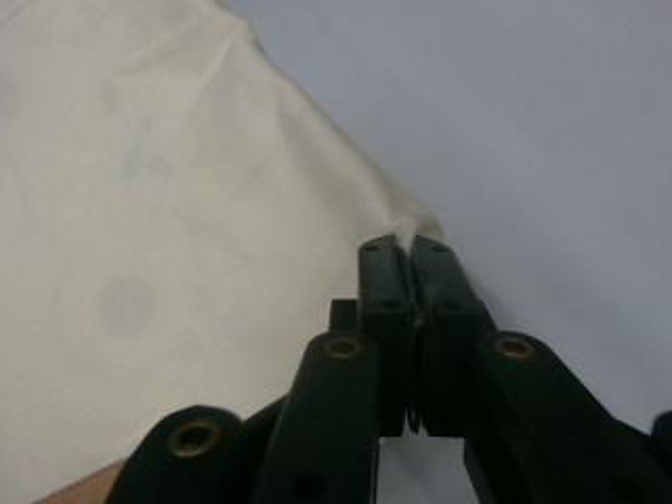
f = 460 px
lens-to-mat seen at [595, 127] distance (mm): 194
nearer to lens (the point at [202, 385] / the bodysuit seen at [122, 211]): point at [202, 385]
true distance the bodysuit seen at [122, 211] to the mat seen at [595, 127] (mm): 202
